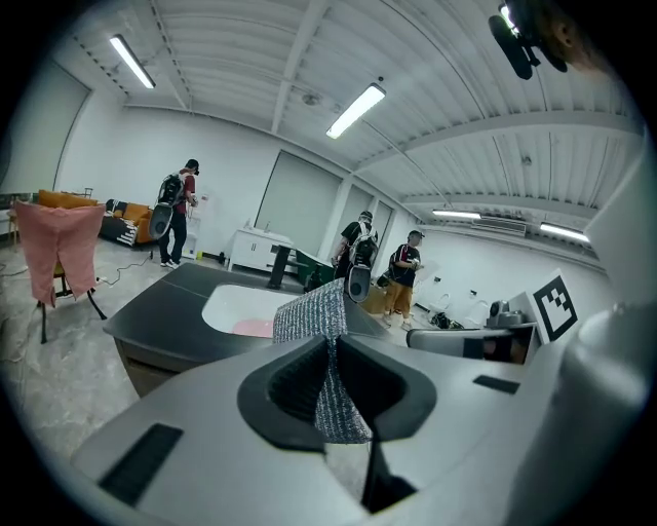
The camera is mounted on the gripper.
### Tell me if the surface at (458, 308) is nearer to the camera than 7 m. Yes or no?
yes

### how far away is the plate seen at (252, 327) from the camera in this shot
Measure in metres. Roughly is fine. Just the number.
0.4

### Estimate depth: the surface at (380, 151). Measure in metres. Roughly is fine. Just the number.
2.4

